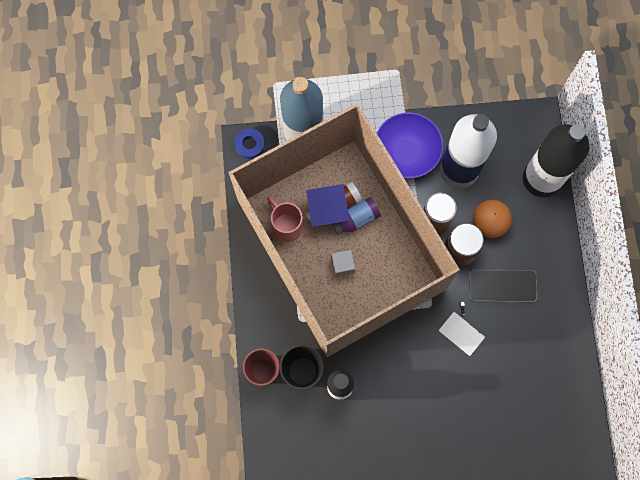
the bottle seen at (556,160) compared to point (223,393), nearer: the bottle seen at (556,160)
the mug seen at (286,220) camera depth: 2.13 meters
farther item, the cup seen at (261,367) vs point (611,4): point (611,4)
